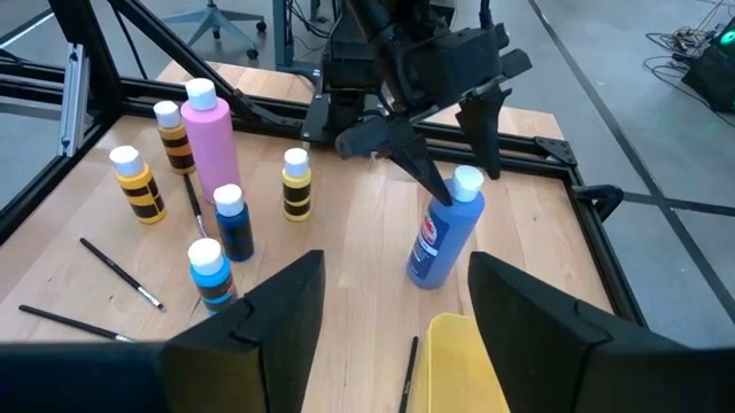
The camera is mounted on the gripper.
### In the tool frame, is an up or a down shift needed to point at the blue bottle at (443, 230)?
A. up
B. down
B

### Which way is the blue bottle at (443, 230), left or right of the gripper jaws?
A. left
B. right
B

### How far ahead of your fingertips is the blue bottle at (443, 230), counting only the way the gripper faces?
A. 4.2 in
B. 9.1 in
B

